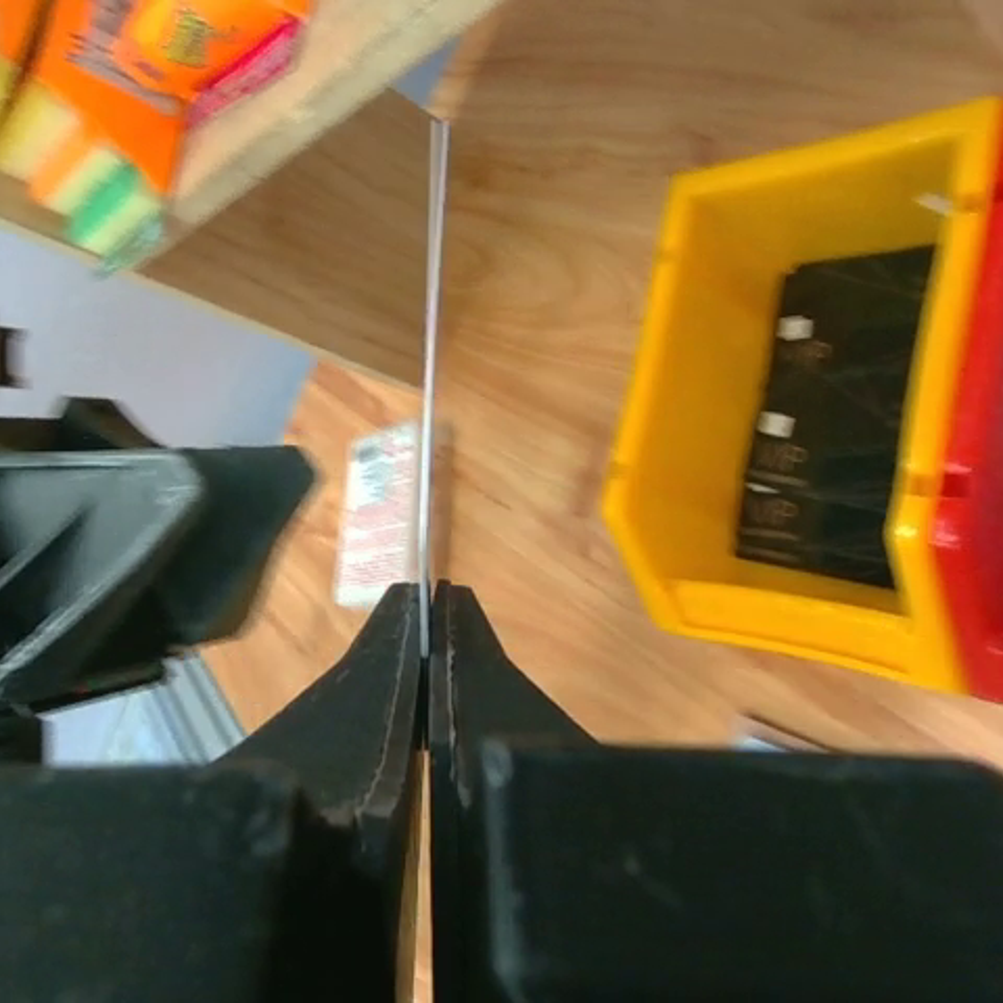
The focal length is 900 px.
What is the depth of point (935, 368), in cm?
26.2
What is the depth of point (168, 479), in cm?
20.8
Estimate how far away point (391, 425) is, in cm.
60.9
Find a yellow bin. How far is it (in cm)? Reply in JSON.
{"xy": [880, 189], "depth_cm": 31.2}
